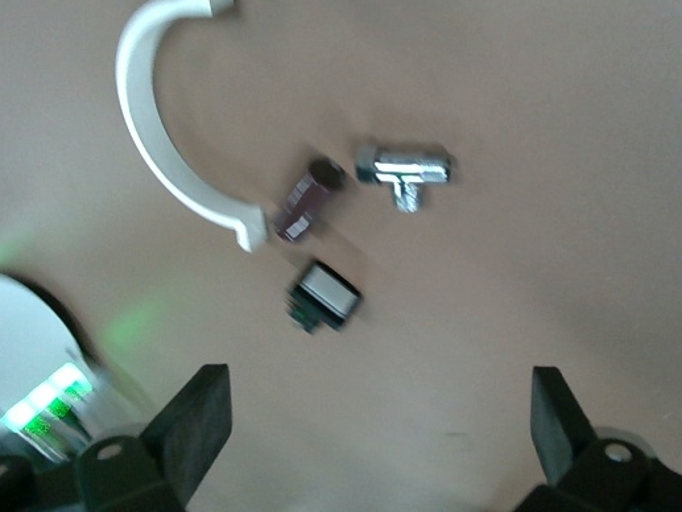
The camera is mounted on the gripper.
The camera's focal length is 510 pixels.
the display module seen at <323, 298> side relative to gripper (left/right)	left
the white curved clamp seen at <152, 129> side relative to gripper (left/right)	left
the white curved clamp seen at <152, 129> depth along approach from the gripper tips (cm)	22.1
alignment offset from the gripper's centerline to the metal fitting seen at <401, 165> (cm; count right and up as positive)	[+0.3, +7.0]
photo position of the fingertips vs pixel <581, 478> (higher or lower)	higher
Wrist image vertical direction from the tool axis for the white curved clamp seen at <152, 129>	up
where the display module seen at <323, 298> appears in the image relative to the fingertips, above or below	above
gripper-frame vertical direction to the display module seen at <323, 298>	down
